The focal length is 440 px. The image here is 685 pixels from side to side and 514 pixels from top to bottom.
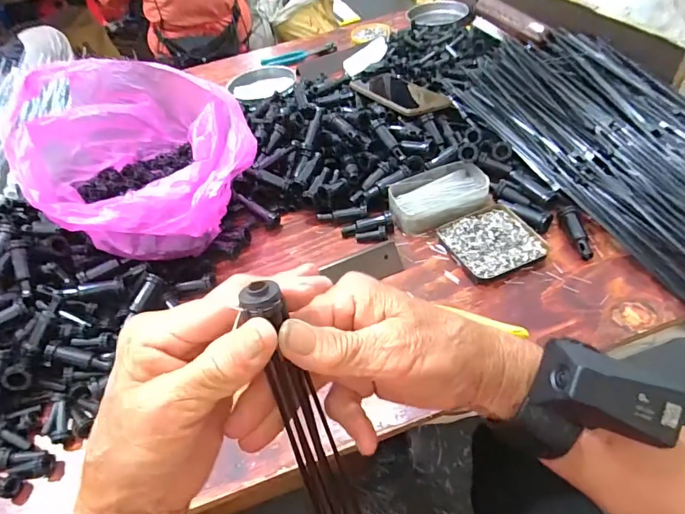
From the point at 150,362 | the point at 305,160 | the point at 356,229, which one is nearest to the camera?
the point at 150,362

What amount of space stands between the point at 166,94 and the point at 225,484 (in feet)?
1.603

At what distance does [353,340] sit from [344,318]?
21mm

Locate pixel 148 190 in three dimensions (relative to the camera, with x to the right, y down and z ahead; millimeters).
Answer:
(-208, -72, 475)

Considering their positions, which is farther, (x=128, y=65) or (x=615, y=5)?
(x=615, y=5)

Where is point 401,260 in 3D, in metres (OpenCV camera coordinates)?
(0.068, 0.004, 0.511)

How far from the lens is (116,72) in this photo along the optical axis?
1.864ft

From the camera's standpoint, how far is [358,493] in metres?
0.964

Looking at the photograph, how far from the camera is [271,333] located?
0.643 ft

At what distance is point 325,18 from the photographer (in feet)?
6.522

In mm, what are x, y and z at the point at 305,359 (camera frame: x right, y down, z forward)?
(-17, 47, 204)

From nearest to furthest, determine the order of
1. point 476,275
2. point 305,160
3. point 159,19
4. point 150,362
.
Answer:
point 150,362
point 476,275
point 305,160
point 159,19

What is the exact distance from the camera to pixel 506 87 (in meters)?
0.615

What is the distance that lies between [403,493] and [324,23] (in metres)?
1.882

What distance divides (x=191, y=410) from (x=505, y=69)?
0.622 meters

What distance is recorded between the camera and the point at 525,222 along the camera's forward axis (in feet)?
1.695

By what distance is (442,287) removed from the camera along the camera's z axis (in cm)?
48.7

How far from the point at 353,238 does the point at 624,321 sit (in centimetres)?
30.0

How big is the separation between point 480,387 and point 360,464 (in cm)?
84.7

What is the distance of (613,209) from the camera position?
0.493 meters

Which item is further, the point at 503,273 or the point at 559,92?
the point at 559,92

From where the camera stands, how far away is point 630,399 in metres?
0.201
